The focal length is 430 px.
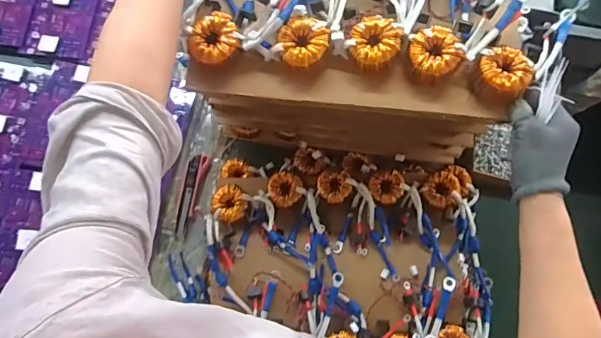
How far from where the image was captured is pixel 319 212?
71.6cm

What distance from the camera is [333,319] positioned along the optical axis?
642 millimetres

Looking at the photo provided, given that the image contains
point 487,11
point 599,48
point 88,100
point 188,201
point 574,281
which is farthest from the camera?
point 599,48

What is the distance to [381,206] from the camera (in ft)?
2.259

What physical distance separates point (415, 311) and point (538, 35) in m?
0.413

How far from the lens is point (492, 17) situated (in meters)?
0.479

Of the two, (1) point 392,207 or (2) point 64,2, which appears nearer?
(1) point 392,207

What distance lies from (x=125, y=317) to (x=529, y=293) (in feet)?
1.313

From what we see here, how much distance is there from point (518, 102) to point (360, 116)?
0.789ft

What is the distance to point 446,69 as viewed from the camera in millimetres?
471

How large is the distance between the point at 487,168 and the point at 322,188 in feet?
0.974

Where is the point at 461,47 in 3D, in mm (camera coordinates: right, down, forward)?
(180, -136, 474)

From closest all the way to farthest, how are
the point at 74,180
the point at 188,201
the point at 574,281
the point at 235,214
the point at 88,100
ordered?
the point at 74,180, the point at 88,100, the point at 574,281, the point at 235,214, the point at 188,201

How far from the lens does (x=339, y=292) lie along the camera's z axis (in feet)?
2.191

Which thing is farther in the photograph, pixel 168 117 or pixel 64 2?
pixel 64 2

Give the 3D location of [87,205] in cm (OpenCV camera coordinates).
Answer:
(-15.5, 2.6, 31.0)

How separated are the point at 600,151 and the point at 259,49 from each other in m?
1.868

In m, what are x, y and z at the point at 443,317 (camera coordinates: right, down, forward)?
(0.213, 0.221, 0.636)

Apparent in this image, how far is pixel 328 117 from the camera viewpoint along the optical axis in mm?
678

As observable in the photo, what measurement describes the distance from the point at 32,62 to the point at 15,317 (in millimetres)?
704

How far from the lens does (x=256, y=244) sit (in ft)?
2.286

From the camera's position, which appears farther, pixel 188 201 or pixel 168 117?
pixel 188 201

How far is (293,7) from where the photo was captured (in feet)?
1.588
